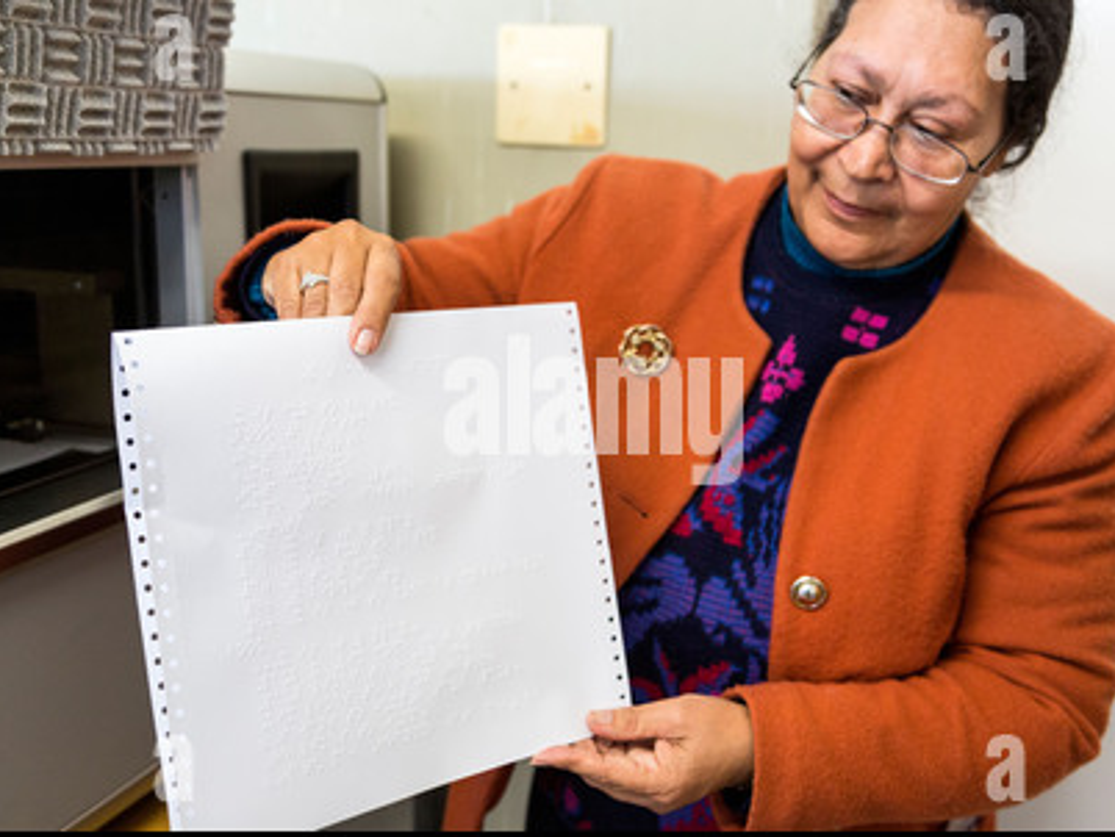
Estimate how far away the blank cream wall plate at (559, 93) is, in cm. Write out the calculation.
Endpoints: (552, 24), (552, 148)
Real span ≈ 15.4 cm
Span in pixels = 148 − 24 = 124 px
Focal length ≈ 970 px
Depth = focal length × real span ÷ span in pixels = 970 × 15.4 ÷ 124 = 120.5 cm
